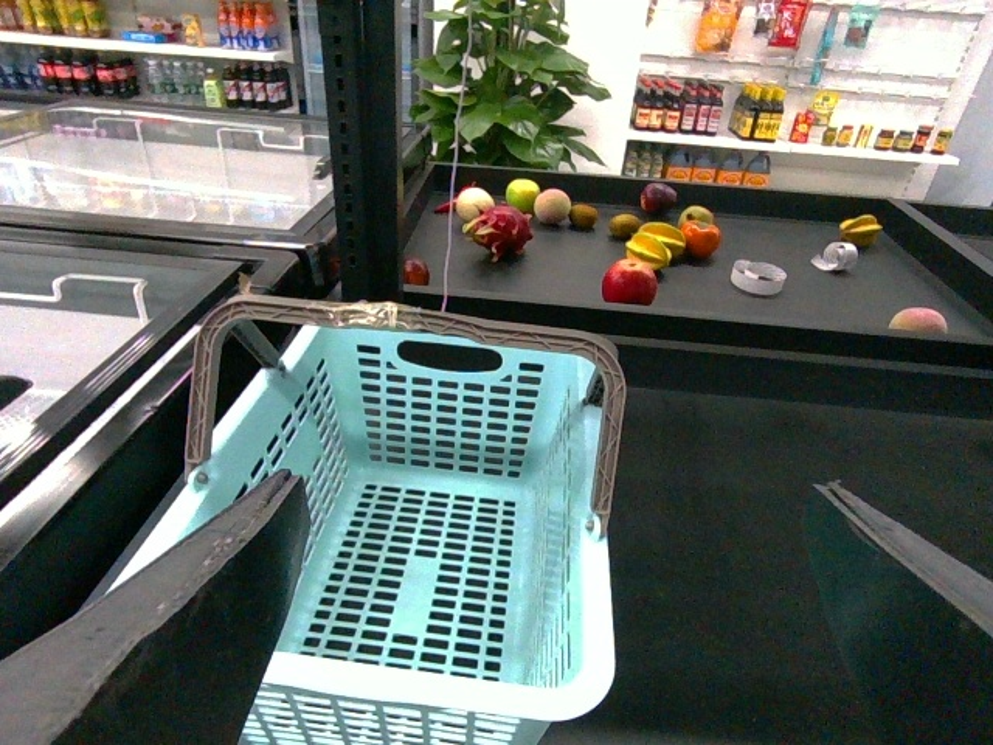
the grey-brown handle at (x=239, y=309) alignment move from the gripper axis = 18 cm to the left; 10 cm down
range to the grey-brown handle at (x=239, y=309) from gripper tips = 37 cm
